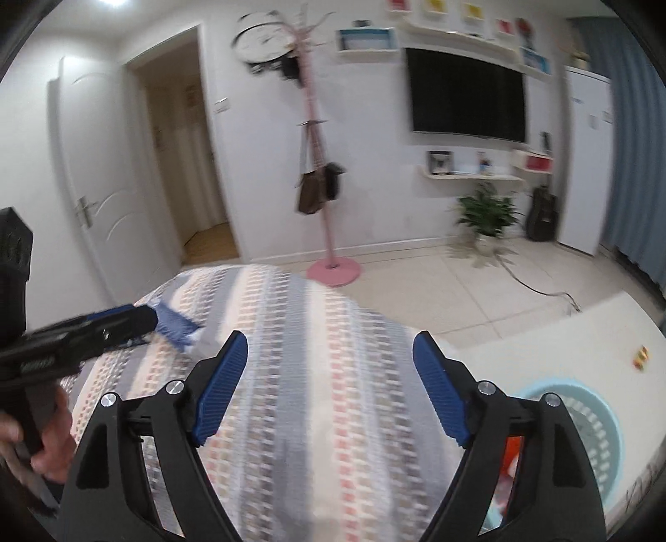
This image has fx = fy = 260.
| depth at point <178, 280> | 0.44 metres |
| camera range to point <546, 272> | 1.45 metres |
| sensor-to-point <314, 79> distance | 1.32 metres |
